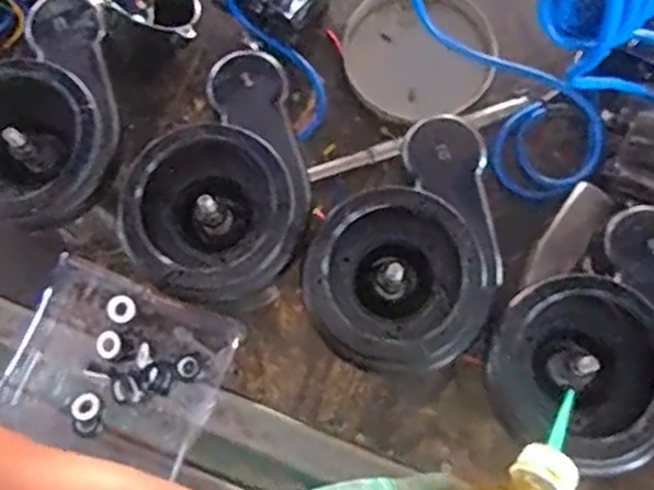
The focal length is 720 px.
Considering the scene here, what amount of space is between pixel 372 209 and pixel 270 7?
258 millimetres

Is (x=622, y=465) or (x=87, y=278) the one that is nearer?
(x=622, y=465)

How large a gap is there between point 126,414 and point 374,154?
30.6 cm

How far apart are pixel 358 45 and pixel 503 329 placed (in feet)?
1.167

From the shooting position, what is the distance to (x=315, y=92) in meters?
0.666

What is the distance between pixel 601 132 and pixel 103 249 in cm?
44.5

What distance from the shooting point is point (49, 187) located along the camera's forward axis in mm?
470

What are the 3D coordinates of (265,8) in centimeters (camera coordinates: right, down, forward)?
(-5.4, -20.7, 62.4)

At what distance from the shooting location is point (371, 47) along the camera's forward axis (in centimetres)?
69.3

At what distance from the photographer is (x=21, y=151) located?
0.496 meters

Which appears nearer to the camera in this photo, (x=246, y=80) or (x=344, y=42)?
(x=246, y=80)

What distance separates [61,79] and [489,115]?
0.364 metres

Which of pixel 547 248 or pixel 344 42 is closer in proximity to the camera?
pixel 547 248

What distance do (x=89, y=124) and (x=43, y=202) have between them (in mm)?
60

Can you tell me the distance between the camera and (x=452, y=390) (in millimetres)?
609

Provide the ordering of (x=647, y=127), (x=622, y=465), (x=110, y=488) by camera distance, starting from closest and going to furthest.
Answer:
(x=110, y=488)
(x=622, y=465)
(x=647, y=127)

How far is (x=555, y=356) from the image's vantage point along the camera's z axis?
47.4 cm

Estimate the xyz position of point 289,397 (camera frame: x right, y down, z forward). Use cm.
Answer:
(-3.2, 12.8, 61.6)

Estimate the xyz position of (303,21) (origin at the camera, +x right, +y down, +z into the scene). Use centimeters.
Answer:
(-2.1, -20.2, 64.5)

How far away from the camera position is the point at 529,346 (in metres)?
0.474

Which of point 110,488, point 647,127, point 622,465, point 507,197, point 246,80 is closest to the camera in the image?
point 110,488

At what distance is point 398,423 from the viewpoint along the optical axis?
23.82 inches

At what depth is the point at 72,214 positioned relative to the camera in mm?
474
